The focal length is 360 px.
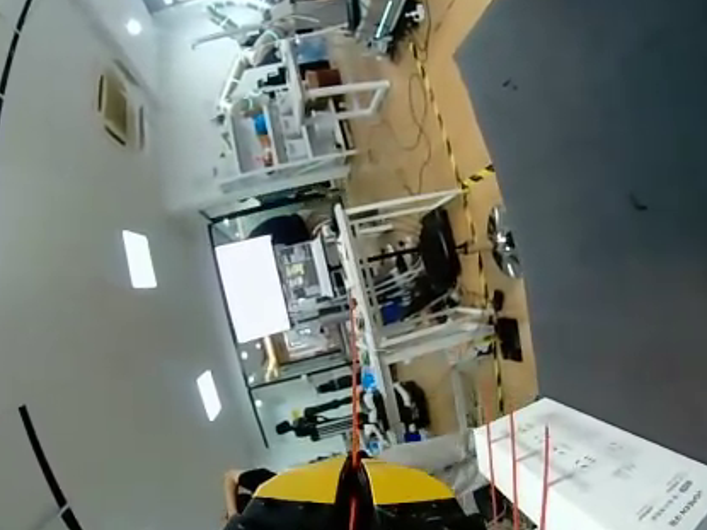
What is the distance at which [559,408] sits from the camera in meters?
0.341

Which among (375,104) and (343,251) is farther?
(375,104)

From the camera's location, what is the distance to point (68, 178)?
2132 millimetres

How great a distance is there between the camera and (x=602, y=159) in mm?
243

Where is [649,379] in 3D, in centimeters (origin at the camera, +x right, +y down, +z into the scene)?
(25.5, 8.8, 21.8)

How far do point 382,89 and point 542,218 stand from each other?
2778mm

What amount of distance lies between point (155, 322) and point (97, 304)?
1111 mm

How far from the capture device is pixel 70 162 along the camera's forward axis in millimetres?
2150

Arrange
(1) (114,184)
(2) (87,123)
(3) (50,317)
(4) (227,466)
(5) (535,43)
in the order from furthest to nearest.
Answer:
1. (4) (227,466)
2. (1) (114,184)
3. (2) (87,123)
4. (3) (50,317)
5. (5) (535,43)

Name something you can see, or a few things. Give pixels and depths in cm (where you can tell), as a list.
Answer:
- red strand [355, 416]
- white block [607, 489]: 18.3 cm

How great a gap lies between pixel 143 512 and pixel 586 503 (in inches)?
122.34

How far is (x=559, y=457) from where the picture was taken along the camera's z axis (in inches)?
9.93

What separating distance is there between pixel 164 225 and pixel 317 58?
3.049 m

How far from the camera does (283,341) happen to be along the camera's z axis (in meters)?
5.870

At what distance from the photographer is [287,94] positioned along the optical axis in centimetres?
438.8

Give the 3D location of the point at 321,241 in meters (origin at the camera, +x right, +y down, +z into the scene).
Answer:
(-0.194, -0.144, 2.152)

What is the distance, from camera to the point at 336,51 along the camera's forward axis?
3865mm

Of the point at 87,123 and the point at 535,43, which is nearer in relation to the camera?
the point at 535,43
